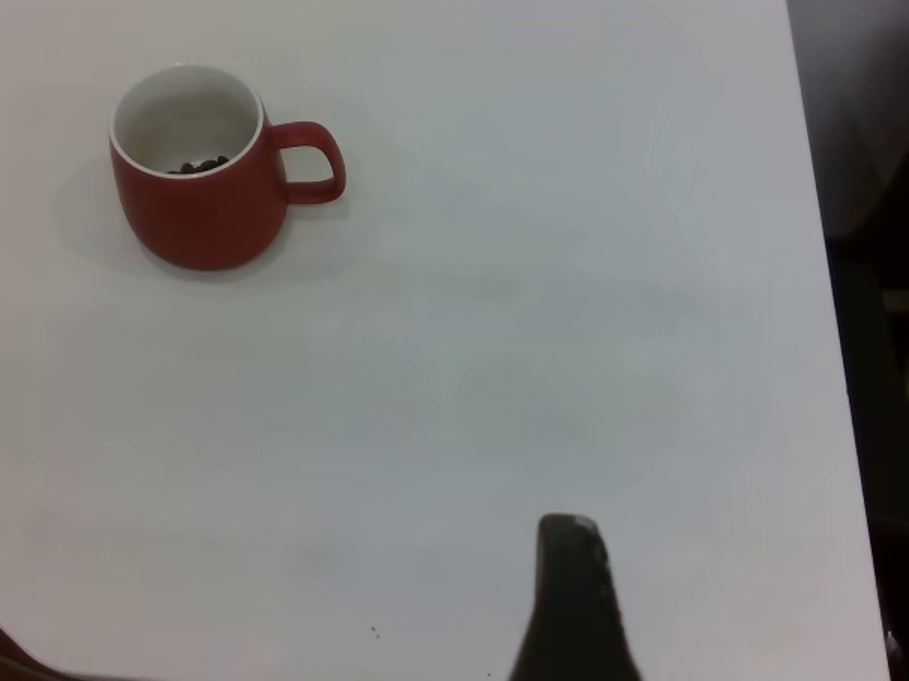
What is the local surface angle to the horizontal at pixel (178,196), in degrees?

87°

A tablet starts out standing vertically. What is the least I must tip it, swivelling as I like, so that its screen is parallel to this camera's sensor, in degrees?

63°

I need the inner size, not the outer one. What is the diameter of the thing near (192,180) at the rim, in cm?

7.4 centimeters

